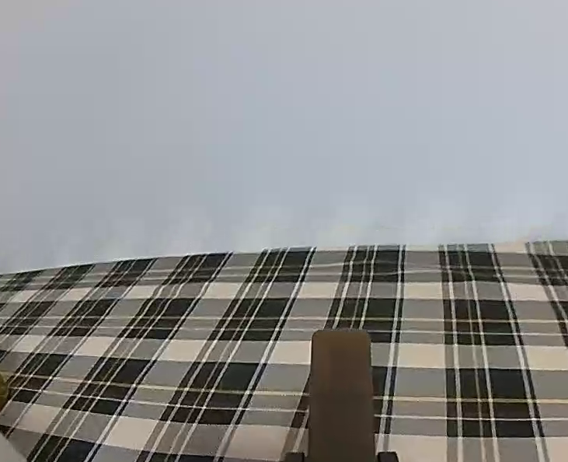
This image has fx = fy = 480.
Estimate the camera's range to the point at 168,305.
33.5 centimetres

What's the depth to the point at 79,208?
44.2 centimetres

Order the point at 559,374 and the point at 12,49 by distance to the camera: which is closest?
The point at 559,374

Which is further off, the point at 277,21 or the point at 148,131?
The point at 148,131

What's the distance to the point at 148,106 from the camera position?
38.6 centimetres

